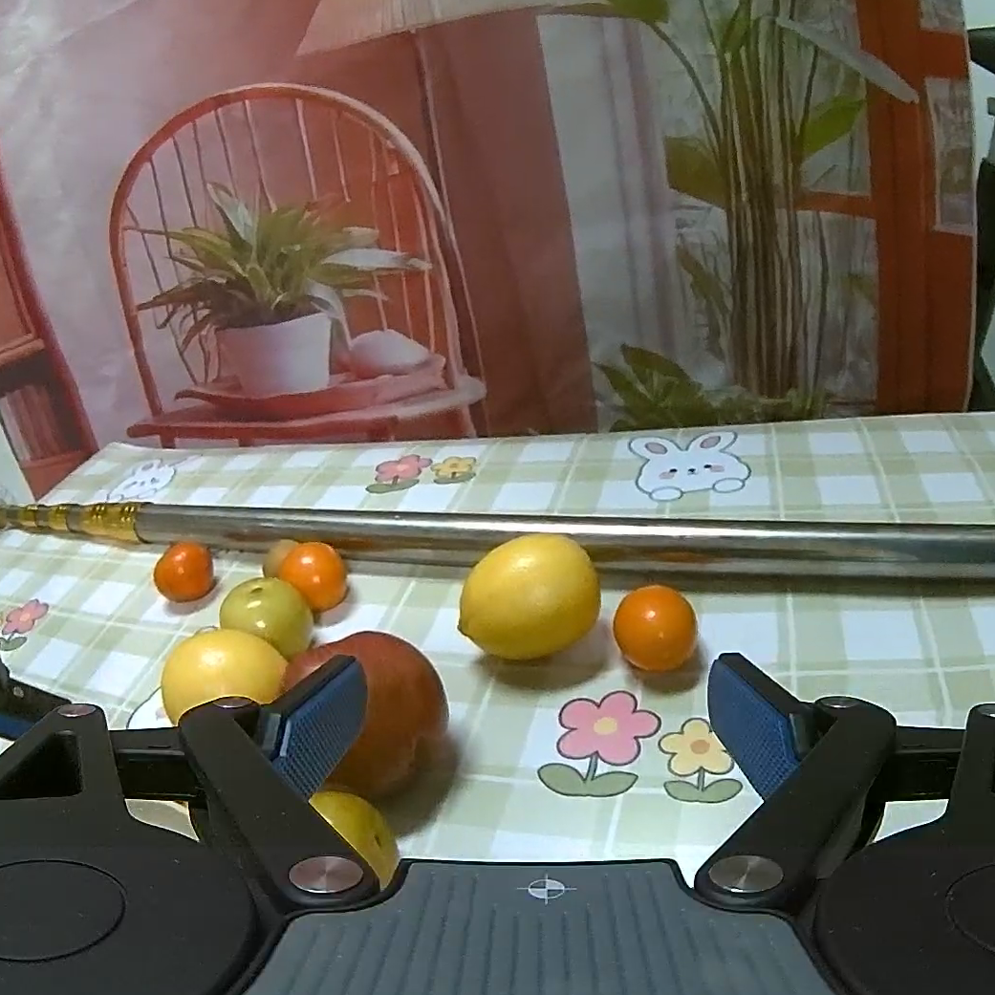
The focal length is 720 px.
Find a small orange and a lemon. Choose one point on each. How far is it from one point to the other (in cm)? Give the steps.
Small orange: pixel (655, 627), depth ≈ 29.3 cm
Lemon: pixel (530, 596), depth ≈ 30.1 cm
Gap across the image ≈ 5.3 cm
Depth gap = 30.1 − 29.3 = 0.8 cm
Distance = √(gap across the image² + depth gap²) = √(5.3² + 0.8²) = 5.4 cm
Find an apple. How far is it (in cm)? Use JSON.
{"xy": [388, 714], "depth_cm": 25.0}
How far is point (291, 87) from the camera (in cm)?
57.6
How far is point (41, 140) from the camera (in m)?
0.613
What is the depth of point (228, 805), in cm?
6.8
